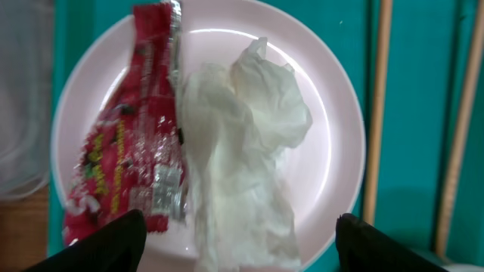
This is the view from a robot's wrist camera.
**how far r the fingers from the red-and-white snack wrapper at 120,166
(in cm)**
8.6 cm

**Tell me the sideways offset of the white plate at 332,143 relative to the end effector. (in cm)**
6.1 cm to the right

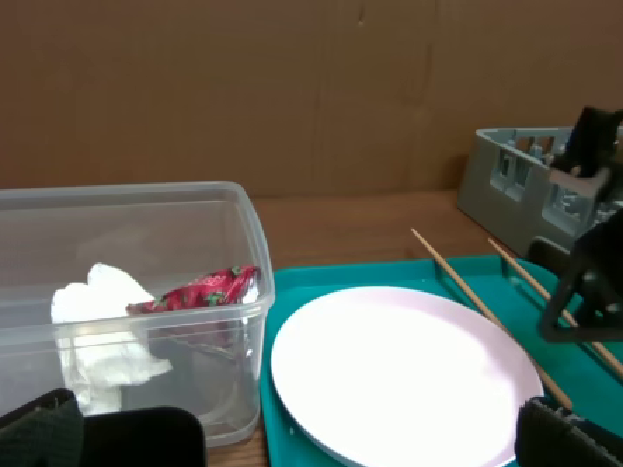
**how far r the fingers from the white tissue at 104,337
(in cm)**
16.1 cm

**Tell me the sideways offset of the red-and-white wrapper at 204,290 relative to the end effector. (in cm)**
5.9 cm to the left

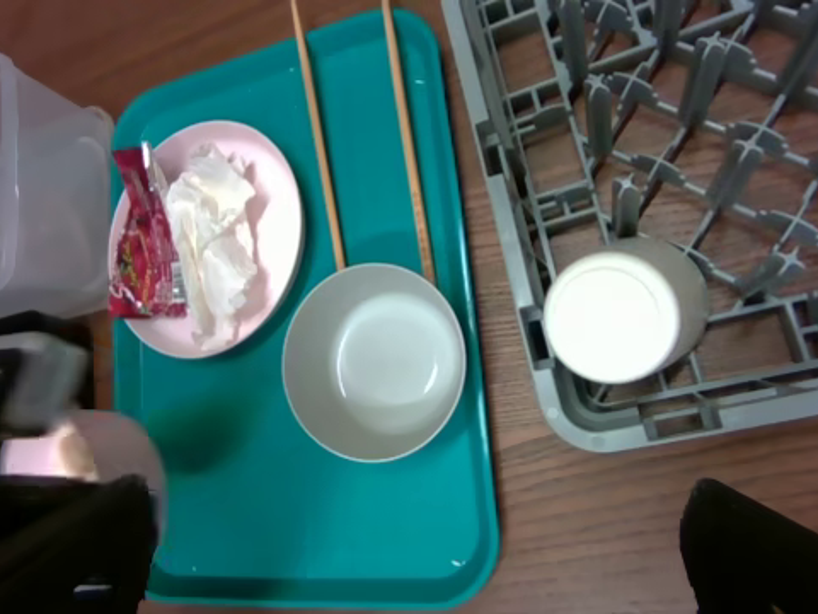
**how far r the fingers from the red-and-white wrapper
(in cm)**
41.8 cm

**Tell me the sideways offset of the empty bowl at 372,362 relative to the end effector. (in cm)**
3.2 cm to the left

